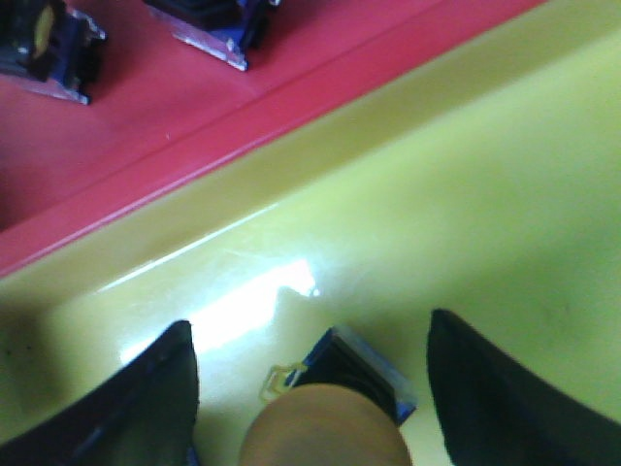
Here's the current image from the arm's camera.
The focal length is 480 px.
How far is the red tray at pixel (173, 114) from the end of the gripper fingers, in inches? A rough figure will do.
5 in
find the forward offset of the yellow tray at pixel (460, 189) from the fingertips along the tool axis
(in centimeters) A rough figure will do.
7 cm
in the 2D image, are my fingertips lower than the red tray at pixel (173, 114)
Yes
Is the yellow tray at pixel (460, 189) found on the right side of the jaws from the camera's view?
Yes
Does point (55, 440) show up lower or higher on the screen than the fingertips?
Lower
